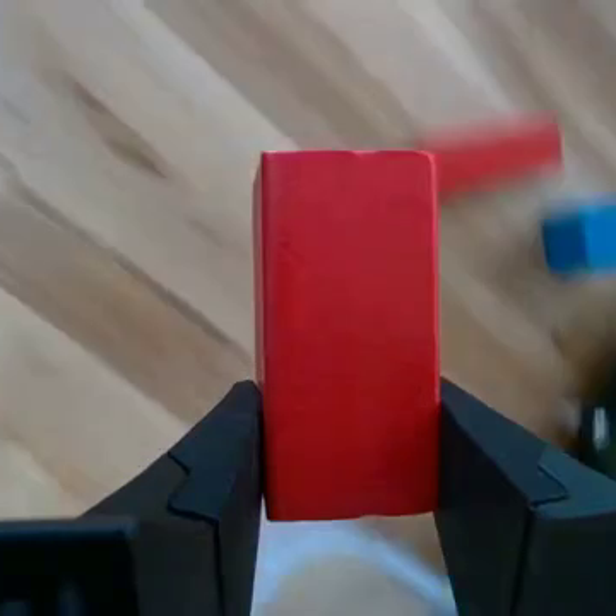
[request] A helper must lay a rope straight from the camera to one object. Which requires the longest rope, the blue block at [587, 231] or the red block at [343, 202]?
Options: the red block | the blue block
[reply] the blue block
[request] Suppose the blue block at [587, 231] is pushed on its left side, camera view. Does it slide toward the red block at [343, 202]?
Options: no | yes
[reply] no
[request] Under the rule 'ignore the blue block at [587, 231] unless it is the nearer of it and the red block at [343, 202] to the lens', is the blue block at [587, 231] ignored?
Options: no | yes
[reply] yes
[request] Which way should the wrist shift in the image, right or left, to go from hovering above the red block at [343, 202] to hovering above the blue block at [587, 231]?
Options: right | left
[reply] right
